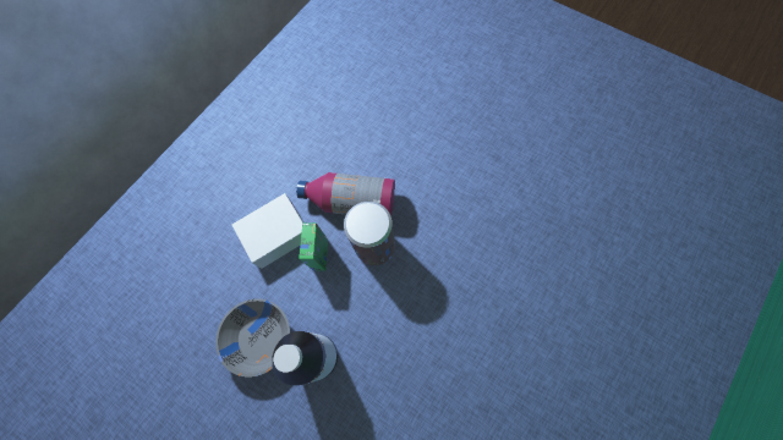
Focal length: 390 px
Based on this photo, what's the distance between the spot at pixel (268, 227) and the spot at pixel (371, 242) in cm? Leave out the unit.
19

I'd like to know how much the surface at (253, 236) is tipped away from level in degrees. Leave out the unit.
0

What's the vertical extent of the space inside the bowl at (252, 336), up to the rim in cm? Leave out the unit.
3

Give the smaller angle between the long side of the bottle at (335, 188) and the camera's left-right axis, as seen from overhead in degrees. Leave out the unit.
8

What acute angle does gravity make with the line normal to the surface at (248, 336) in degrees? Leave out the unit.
0

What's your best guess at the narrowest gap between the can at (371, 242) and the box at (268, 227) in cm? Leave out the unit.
7

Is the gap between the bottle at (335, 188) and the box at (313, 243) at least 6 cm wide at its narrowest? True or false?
false

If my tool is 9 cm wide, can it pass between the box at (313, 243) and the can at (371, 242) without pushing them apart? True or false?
false

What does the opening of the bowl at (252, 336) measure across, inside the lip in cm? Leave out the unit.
10

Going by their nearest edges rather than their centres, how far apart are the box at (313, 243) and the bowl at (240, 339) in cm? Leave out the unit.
7

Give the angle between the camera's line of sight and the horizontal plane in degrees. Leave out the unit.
71

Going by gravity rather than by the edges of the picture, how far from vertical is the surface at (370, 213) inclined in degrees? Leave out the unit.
90

